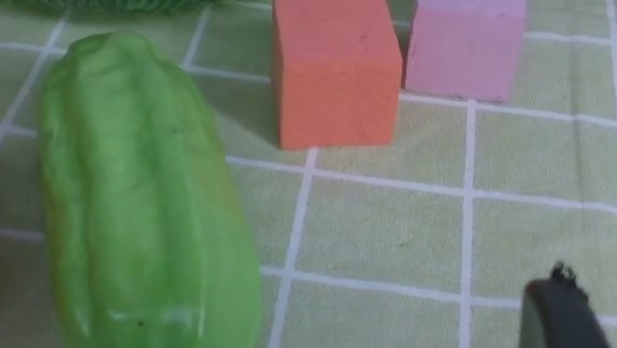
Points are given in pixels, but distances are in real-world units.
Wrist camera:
### What is the Euclidean distance between point (423, 218) and point (300, 169)? A rough figure will do. Say it as you would aloud.
four centimetres

### Work out how far point (372, 42) is from the camera's viewpoint. A rough figure will do. Say it as you would aloud.
twenty-nine centimetres

### If I'm looking through this camera, how far away is point (424, 5)? A rough figure will do. Say it as you would aloud.
thirty centimetres

### Point (424, 5) to point (3, 245), how far? A rough figure will do. Say it as you would aloud.
fourteen centimetres

